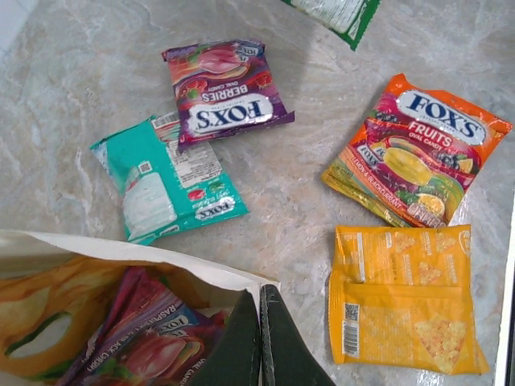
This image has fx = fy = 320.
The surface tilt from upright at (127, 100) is 90 degrees.
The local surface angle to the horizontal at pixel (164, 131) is 13 degrees.
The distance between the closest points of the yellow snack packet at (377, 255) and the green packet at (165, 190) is 10 cm.
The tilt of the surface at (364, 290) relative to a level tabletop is 26 degrees.
